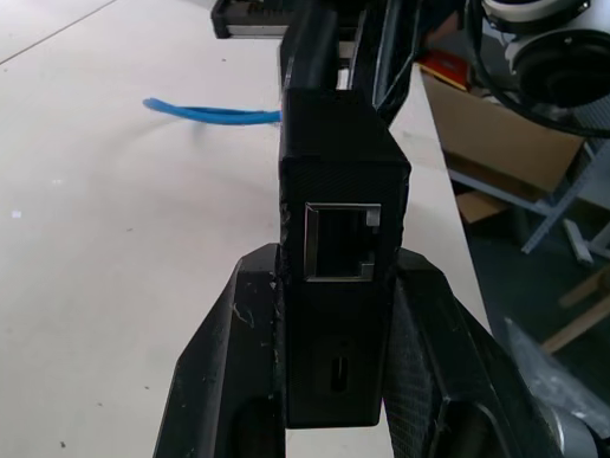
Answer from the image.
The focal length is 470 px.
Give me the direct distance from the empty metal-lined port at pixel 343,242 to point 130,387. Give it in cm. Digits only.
15.9
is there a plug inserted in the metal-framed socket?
no, it's empty
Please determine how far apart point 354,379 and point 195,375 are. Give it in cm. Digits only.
3.4
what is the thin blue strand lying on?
the white tabletop
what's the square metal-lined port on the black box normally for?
plugging in a network cable
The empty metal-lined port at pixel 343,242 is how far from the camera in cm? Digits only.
7.7
